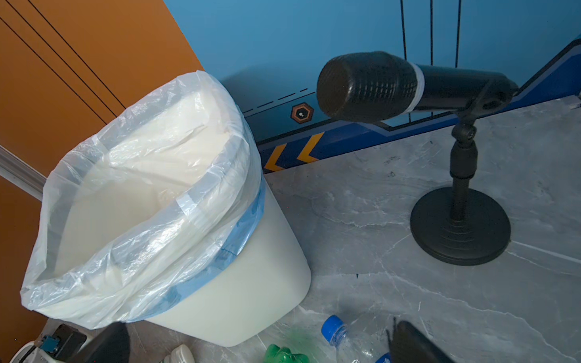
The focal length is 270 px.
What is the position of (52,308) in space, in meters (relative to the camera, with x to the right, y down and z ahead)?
(-0.185, 0.093, 0.185)

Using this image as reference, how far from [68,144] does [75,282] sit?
584 mm

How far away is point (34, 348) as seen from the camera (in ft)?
1.646

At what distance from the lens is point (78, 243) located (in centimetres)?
27.0

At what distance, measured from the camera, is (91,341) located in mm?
74

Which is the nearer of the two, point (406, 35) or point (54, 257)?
point (54, 257)

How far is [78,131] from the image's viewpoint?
56.1 cm

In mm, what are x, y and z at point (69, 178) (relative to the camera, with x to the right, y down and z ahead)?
(-289, -4, 316)

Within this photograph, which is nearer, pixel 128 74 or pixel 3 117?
pixel 128 74

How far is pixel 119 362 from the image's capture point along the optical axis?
3.25 inches

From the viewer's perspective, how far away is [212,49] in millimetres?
441

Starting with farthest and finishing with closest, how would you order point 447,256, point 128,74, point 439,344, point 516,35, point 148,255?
1. point 128,74
2. point 516,35
3. point 447,256
4. point 439,344
5. point 148,255

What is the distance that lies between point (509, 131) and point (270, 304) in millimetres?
463

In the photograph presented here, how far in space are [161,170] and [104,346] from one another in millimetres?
365

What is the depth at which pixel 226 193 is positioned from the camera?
7.80 inches

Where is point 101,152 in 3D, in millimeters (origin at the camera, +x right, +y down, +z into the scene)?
(-271, -38, 350)

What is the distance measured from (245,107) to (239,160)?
345 mm

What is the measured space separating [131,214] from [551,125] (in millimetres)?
651

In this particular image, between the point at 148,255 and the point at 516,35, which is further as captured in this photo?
the point at 516,35

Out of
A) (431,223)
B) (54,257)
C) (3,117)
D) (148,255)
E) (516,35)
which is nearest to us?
(148,255)

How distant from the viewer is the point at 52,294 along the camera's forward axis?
176mm

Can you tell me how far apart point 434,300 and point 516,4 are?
15.56 inches

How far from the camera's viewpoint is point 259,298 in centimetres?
34.2
